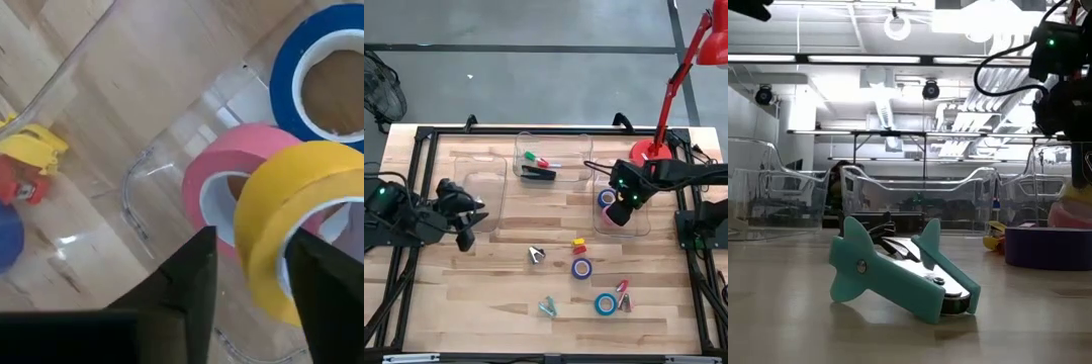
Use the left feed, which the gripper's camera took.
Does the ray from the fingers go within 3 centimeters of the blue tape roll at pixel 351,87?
no
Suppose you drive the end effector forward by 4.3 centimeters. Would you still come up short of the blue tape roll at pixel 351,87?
yes
